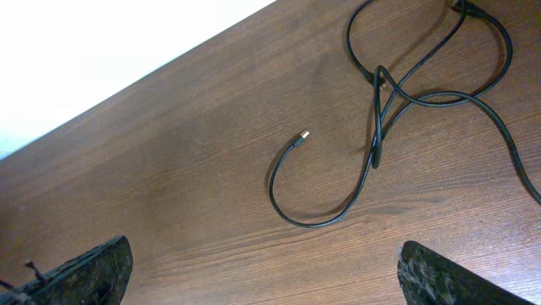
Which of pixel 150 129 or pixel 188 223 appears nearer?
pixel 188 223

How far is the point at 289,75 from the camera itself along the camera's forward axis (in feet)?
1.57

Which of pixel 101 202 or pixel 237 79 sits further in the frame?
pixel 101 202

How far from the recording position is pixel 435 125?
380mm

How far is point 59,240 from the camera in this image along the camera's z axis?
60.9 cm

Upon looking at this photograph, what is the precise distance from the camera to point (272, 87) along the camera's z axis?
1.595ft

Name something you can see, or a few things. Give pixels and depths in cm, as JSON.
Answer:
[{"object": "white wall", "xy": [101, 51], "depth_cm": 51.3}]

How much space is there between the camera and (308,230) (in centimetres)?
41.6

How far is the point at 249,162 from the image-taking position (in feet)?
1.55

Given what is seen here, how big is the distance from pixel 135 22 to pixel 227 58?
0.558ft

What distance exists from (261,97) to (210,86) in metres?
0.12

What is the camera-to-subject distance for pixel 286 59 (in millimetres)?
487

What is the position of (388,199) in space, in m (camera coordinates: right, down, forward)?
(0.169, 0.067, 0.384)

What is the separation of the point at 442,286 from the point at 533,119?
400 millimetres

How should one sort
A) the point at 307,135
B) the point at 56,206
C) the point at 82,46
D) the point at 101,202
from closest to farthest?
the point at 307,135 → the point at 82,46 → the point at 101,202 → the point at 56,206

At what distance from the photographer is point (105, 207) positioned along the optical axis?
578 mm

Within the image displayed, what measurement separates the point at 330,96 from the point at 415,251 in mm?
382

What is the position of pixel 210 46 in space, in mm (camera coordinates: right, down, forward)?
(-118, -215, 557)
